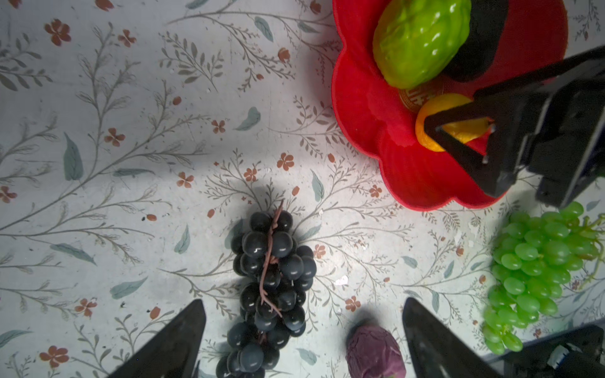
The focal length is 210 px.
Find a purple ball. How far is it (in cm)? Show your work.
Position in the image: (375, 353)
Edges: (347, 351), (400, 351)
Apparent size = 400 - 347 = 53 px
Real size: about 5.3 cm
Depth = focal length * real size / apparent size = 210 * 5.3 / 53 = 21.0 cm
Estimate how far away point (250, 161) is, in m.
0.203
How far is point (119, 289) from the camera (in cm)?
18.9
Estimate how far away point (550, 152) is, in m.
0.124
